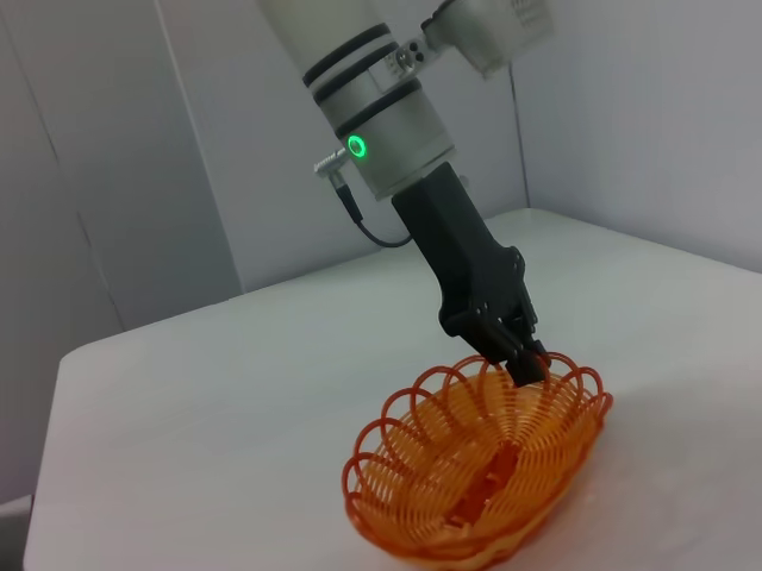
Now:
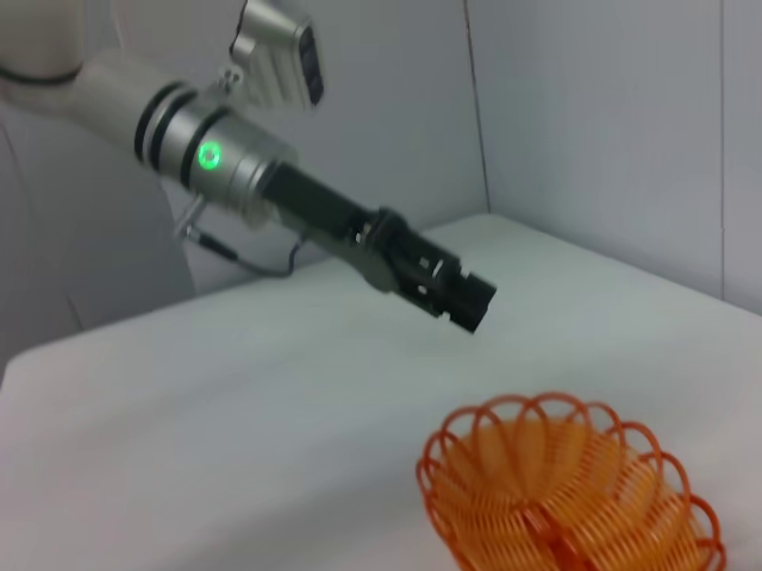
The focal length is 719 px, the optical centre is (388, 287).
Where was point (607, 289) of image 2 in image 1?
[655, 274]
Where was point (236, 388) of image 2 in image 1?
[286, 375]
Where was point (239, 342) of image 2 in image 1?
[286, 332]
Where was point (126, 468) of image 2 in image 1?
[184, 450]
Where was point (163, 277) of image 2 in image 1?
[203, 278]
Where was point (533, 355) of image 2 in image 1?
[584, 338]
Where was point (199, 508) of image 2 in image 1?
[259, 486]
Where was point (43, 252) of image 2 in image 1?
[88, 254]
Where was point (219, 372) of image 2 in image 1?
[268, 361]
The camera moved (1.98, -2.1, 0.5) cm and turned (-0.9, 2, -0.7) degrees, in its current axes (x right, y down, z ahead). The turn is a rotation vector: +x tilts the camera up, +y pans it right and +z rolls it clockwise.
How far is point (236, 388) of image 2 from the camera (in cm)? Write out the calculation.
Match in image 1: (286, 375)
Lens distortion: small
Corrected for the turn = (286, 375) rotated by (0.9, -2, 0.7) degrees = (259, 363)
Shift in y = 363 - 388 = -25 px
Pixels from centre = 363 - 287 = 76 px
Depth = (focal length × move down - pixels from centre × move ahead) / shift = (719 × (-2.1) - 76 × 0.5) / (-25) = (-1509.9 - 38) / (-25) = -1547.9 / (-25) = 61.9 cm
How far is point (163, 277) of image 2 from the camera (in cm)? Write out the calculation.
Match in image 1: (203, 278)
Lens distortion: small
Corrected for the turn = (203, 278) rotated by (0.9, -2, 0.7) degrees = (176, 264)
Shift in x = 176 - 163 = 13 px
Pixels from centre = 176 - 388 = -212 px
Depth = (focal length × move right - pixels from centre × move ahead) / shift = (719 × 1.98 - (-212) × 0.5) / 13 = (1423.62 - (-106)) / 13 = 1529.62 / 13 = 117.7 cm
